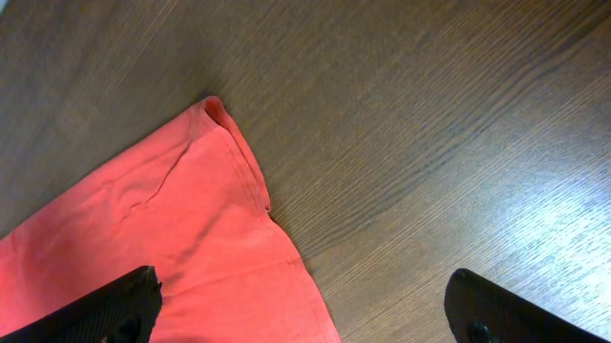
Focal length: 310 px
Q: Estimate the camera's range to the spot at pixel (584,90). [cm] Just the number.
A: 23.6
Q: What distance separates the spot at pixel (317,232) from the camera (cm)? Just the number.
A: 30.0
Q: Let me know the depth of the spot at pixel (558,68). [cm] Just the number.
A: 23.6
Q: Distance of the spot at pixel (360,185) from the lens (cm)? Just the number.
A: 28.3
